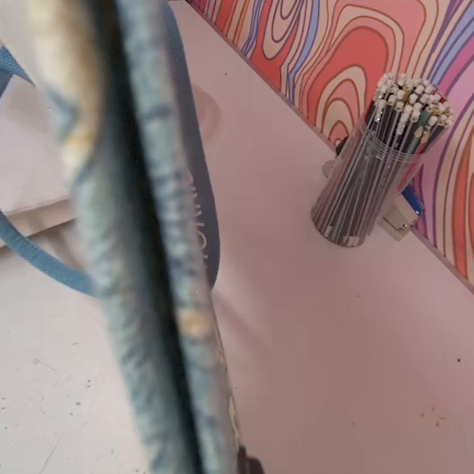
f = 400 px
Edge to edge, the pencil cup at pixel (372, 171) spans 0.077 m.
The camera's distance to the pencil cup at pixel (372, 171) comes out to 0.441 m.
